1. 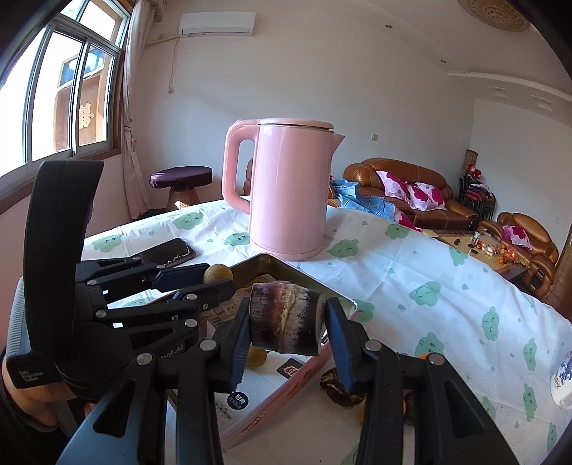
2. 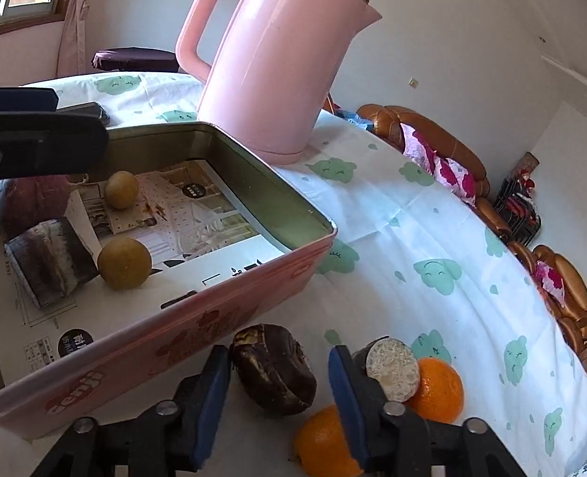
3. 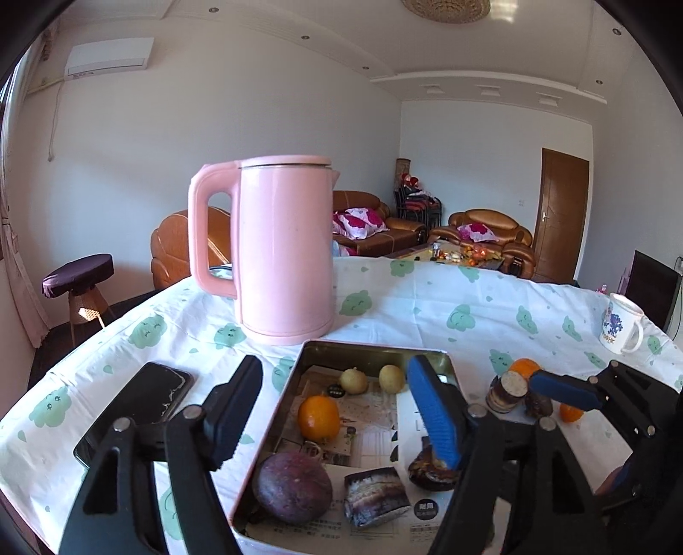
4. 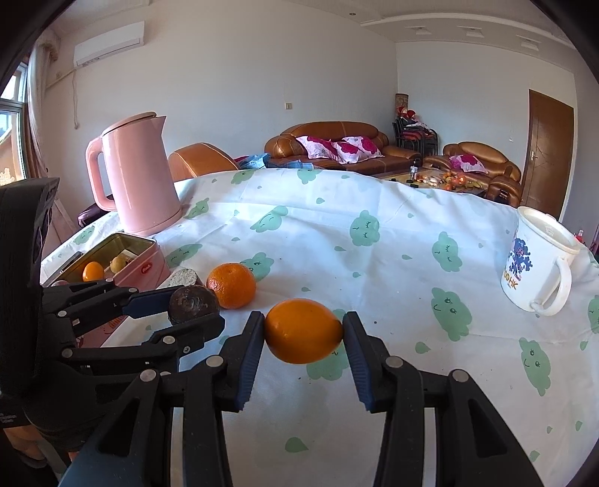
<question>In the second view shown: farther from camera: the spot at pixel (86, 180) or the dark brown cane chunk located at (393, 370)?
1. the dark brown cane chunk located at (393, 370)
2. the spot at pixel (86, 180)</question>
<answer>2</answer>
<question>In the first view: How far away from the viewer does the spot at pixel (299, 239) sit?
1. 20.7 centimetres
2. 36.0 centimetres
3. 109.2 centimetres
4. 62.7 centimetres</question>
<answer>2</answer>
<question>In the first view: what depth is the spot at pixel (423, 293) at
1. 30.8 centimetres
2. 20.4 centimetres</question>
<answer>1</answer>
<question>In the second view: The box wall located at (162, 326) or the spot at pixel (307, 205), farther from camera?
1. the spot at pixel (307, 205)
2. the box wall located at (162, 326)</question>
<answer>1</answer>
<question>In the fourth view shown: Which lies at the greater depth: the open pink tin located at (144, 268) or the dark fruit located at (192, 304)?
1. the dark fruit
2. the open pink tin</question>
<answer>2</answer>
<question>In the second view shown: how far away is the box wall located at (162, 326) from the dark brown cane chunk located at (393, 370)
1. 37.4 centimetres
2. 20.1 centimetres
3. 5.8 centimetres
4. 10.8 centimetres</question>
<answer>4</answer>
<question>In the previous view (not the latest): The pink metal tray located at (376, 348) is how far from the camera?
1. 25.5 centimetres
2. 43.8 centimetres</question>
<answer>1</answer>
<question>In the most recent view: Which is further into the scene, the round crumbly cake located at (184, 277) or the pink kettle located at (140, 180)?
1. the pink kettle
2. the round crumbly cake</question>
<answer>1</answer>
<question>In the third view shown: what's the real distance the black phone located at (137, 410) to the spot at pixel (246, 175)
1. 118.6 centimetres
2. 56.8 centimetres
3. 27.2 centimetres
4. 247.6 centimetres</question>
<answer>3</answer>
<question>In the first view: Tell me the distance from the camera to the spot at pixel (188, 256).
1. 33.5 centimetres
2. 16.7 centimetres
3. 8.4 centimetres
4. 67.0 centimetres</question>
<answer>1</answer>
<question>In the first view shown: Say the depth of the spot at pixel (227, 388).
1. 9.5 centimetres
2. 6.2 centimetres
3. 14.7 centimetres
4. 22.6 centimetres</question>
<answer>2</answer>
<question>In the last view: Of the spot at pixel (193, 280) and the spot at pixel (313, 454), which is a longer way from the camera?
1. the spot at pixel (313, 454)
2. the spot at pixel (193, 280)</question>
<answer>2</answer>
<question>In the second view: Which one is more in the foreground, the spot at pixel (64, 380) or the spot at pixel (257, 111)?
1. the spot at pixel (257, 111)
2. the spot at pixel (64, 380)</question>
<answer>2</answer>
